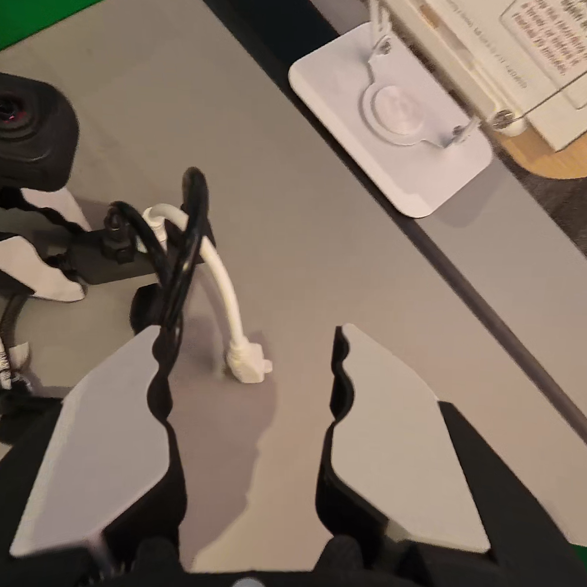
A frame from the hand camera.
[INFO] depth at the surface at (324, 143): 17.0 inches
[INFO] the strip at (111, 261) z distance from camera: 11.4 inches
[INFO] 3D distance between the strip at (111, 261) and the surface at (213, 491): 8.2 inches
